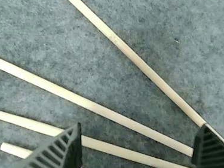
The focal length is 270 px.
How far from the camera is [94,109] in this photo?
15.5cm

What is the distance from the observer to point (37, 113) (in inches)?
5.91

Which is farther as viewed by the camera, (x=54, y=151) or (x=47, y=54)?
(x=47, y=54)

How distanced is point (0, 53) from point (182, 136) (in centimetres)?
11.7

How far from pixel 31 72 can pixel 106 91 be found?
0.145ft

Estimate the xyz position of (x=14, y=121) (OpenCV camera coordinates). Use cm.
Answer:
(-5.3, 2.0, 14.6)

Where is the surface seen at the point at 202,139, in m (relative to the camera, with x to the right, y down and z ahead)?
(0.038, 0.024, 0.114)

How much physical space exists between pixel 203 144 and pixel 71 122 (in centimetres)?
7.4

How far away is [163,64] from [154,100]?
2.4 cm

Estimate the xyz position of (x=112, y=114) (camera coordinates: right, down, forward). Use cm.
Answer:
(0.0, 1.8, 15.7)

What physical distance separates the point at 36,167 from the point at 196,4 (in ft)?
0.48

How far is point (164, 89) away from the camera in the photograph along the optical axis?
16.6cm

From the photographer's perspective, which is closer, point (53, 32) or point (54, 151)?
point (54, 151)

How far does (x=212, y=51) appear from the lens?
17.8 cm

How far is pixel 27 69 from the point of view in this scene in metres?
0.15

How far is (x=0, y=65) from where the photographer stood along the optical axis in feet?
0.49

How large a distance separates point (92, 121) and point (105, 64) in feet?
0.12

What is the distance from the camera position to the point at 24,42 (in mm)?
156

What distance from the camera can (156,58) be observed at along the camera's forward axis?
6.69 inches

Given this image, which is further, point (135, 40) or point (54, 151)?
point (135, 40)

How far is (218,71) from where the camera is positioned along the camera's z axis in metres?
0.18
